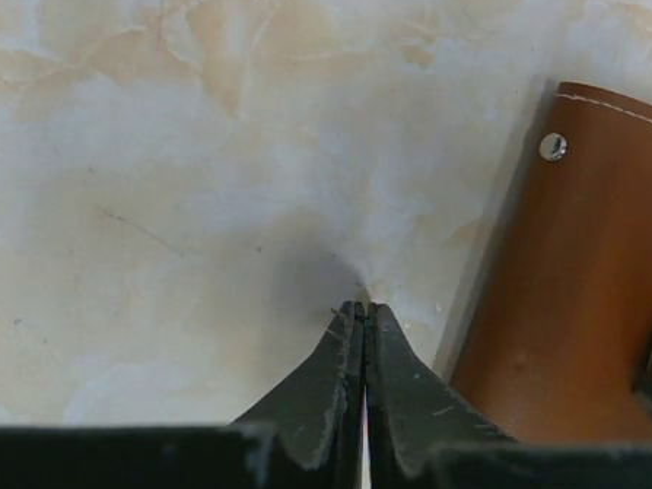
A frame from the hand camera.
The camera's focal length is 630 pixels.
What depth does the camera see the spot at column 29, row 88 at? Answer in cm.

12.3

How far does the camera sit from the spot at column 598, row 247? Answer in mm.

149

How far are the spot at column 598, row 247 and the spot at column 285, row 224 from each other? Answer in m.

0.076

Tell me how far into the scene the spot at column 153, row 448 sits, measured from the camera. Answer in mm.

33

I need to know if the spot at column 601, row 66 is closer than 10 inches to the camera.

yes

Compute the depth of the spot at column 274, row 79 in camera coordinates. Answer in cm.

13.4

